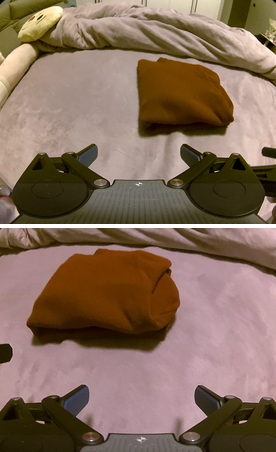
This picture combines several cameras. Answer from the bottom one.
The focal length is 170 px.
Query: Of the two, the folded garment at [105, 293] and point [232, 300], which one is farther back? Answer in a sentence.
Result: Of the folded garment at [105, 293] and point [232, 300], the more distant from the viewpoint is point [232, 300].
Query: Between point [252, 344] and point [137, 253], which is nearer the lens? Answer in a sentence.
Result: Of point [137, 253] and point [252, 344], nearest the camera position is point [252, 344].
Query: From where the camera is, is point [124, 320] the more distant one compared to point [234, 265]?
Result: no
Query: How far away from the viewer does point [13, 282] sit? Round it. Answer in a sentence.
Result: Point [13, 282] sits 37 cm from the camera.
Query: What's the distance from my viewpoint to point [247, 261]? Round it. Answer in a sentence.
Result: Point [247, 261] is at a depth of 41 cm.
